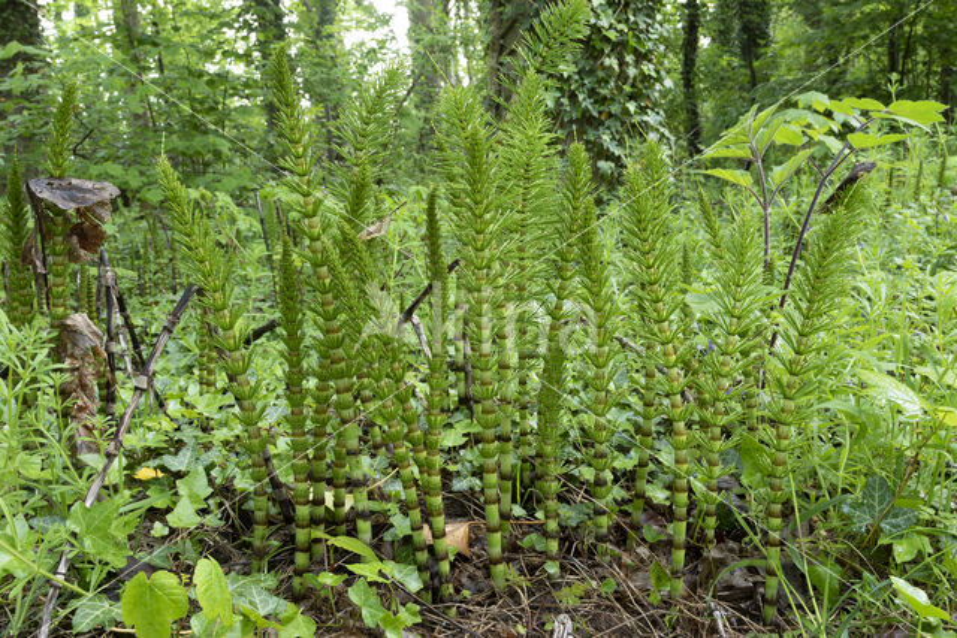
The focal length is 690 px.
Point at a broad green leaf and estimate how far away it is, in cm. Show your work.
Location: (213, 590)
Opposite edges: (201, 559), (226, 625)
Apparent size = √((226 - 201)² + (625 - 559)²) = 71 px
True size ≈ 7.7 cm
Depth = focal length · true size / apparent size = 690 · 7.7 / 71 = 74.8 cm
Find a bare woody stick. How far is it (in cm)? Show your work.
Location: (109, 341)
Opposite edges: (105, 251), (111, 425)
Apparent size = √((111 - 105)² + (425 - 251)²) = 174 px
True size ≈ 27.0 cm
Depth = focal length · true size / apparent size = 690 · 27.0 / 174 = 107.1 cm
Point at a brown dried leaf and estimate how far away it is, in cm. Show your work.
Location: (81, 374)
Opposite edges: (79, 313), (84, 451)
Apparent size = √((84 - 79)² + (451 - 313)²) = 138 px
True size ≈ 19.7 cm
Depth = focal length · true size / apparent size = 690 · 19.7 / 138 = 98.5 cm
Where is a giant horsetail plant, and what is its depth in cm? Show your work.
Location: (476, 275)
Opposite edges: (462, 87), (498, 584)
Apparent size = √((498 - 462)² + (584 - 87)²) = 498 px
True size ≈ 59.9 cm
Depth = focal length · true size / apparent size = 690 · 59.9 / 498 = 83.0 cm
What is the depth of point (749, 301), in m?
0.847
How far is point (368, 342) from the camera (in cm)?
82.4
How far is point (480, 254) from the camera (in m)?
0.815
